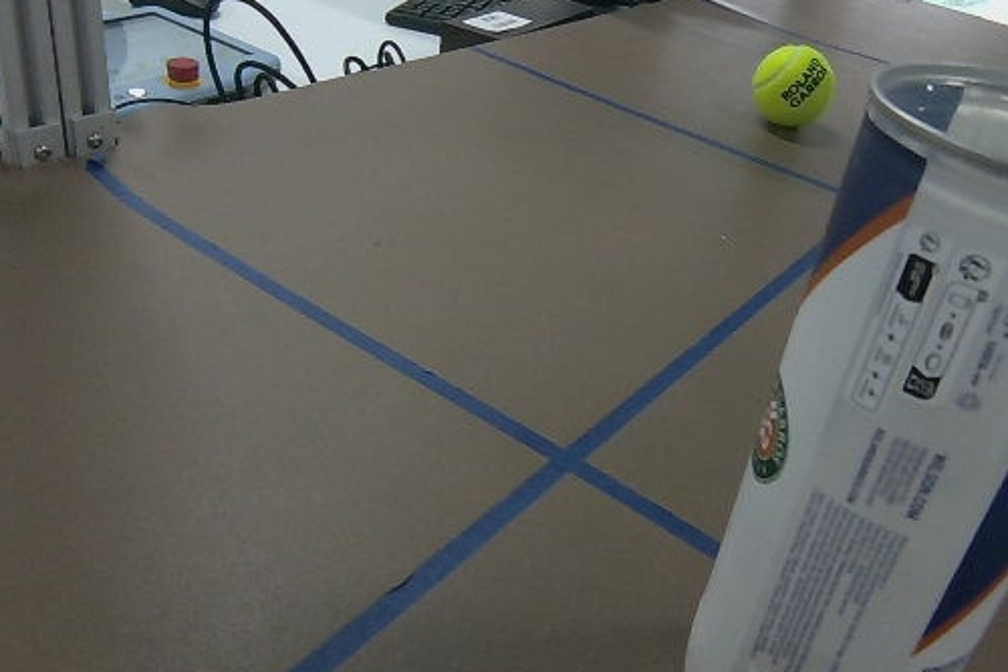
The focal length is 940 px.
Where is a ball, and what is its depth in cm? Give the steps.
Location: (793, 81)
Endpoints: (756, 104), (830, 67)
Apparent size = √((830 − 756)² + (104 − 67)²) = 83 px
True size ≈ 6.6 cm
Depth = focal length × true size / apparent size = 940 × 6.6 / 83 = 74.7 cm
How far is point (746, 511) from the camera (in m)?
0.256
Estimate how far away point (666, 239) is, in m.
0.595
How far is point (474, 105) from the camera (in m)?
0.745
